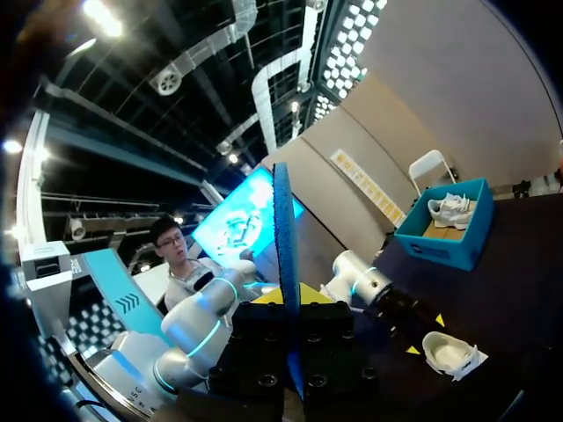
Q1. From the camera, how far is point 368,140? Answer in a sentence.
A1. From where the picture was taken, point 368,140 is about 2.28 m away.

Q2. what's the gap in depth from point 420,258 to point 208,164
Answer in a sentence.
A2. Point 208,164 is more remote from the camera than point 420,258 by 5.92 m.

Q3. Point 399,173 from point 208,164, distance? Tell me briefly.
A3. As the crow flies, point 399,173 to point 208,164 is 6.62 m.

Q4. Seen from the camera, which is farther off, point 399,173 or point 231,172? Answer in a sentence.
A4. Ranking point 399,173 and point 231,172 by depth, the farther comes out as point 231,172.

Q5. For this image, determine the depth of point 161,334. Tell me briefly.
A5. The distance between the lens and point 161,334 is 1.51 m.

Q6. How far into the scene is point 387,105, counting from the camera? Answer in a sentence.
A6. The distance between the camera and point 387,105 comes out to 1.73 m.

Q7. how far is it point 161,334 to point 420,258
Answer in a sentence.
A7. In the real scene, point 161,334 and point 420,258 are separated by 2.71 m, point to point.

